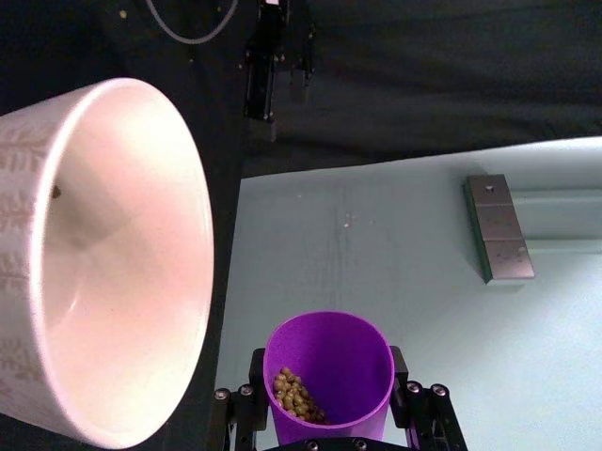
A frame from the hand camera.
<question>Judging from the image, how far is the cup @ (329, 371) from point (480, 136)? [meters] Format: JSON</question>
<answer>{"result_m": 0.867}</answer>
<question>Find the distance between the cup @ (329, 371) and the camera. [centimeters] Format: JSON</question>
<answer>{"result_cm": 16.9}</answer>
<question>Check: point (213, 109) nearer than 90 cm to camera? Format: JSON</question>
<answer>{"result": true}</answer>
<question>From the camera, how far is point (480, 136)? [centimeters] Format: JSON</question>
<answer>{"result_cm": 87.7}</answer>
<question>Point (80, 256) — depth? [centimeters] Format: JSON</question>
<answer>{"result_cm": 19.6}</answer>
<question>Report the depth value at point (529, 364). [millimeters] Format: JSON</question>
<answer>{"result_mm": 707}</answer>
